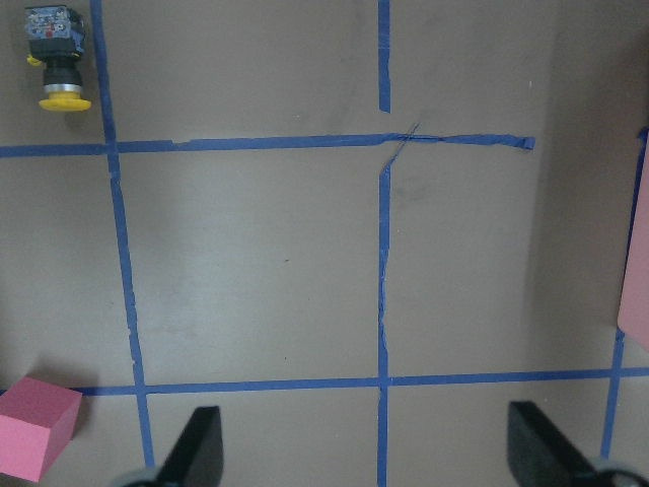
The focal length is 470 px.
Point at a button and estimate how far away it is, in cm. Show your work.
Location: (60, 62)
Edge pixels: (27, 61), (81, 57)
Size in the image = sqrt((81 - 27)^2 + (61 - 57)^2) = 54 px
Real size ≈ 4.3 cm
Distance = focal length * real size / size in the image = 470 * 4.3 / 54 = 37.4 cm
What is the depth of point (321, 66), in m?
0.406
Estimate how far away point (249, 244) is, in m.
0.438
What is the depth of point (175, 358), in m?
0.461
